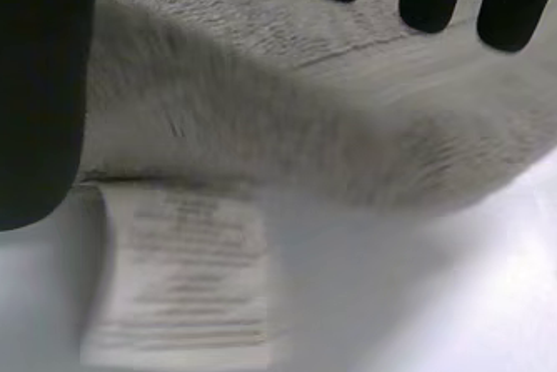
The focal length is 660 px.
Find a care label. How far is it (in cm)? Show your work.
Pixel: (177, 277)
Edges: (106, 272), (271, 287)
Size in the image = sqrt((271 - 106)**2 + (287 - 272)**2) = 166 px
Actual size ~ 4.2 cm
Depth = focal length * actual size / size in the image = 660 * 4.2 / 166 = 16.7 cm
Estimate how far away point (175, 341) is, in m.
0.147
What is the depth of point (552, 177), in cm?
29.3
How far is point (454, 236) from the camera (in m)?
0.227
